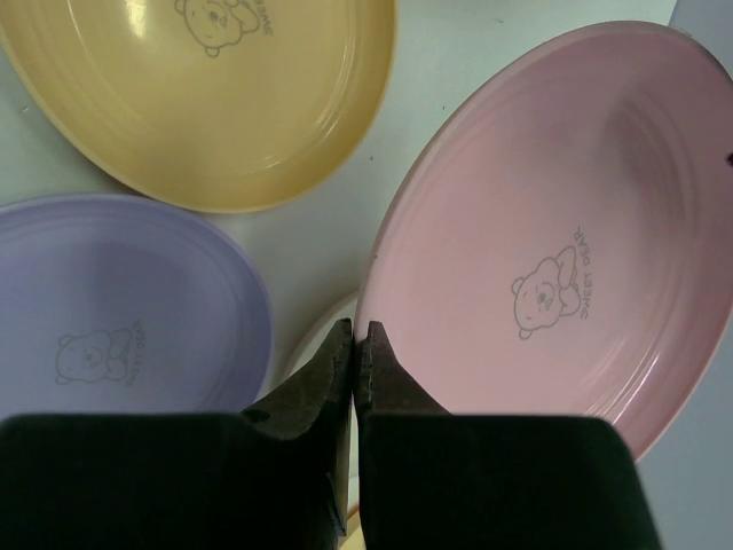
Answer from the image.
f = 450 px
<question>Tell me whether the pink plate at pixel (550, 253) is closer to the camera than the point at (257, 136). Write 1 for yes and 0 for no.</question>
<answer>1</answer>
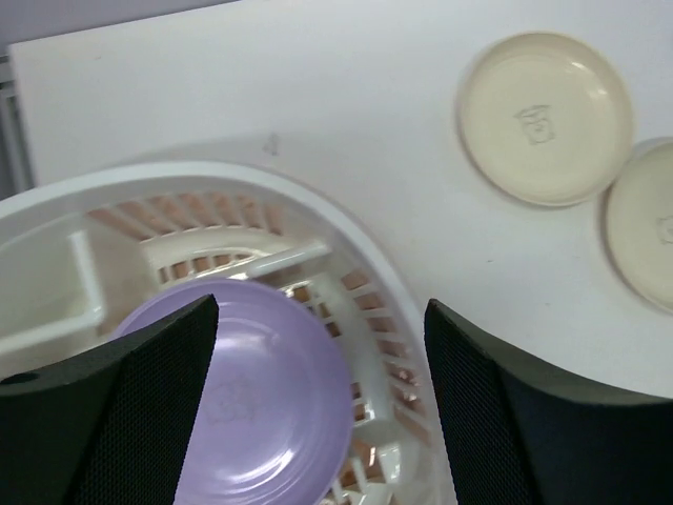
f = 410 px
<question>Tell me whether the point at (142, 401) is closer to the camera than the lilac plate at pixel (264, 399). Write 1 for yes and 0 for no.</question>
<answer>1</answer>
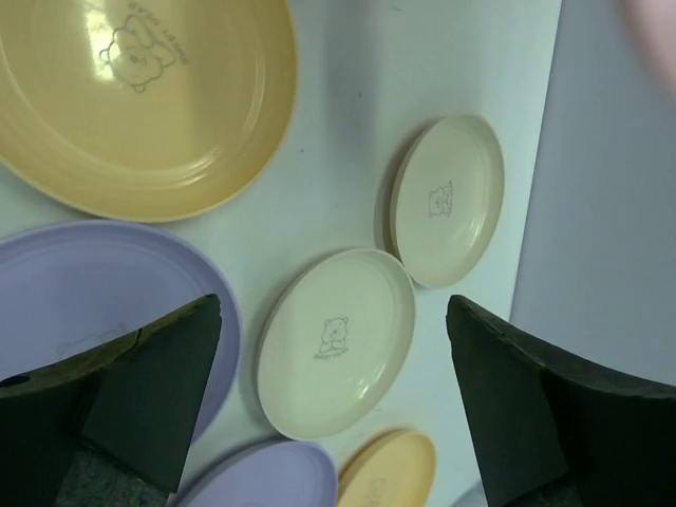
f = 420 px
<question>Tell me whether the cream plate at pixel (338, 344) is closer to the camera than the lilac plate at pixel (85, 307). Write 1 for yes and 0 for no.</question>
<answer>0</answer>
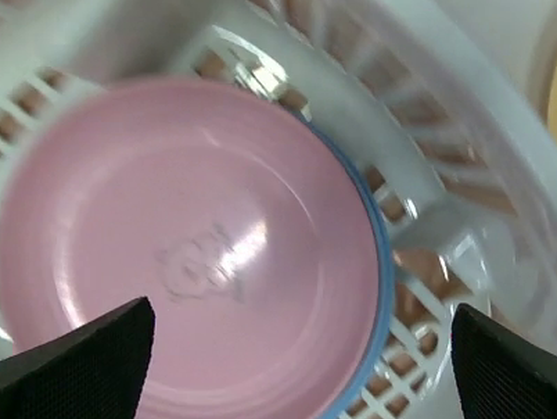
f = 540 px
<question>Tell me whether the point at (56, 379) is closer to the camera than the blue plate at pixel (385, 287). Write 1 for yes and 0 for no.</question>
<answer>1</answer>
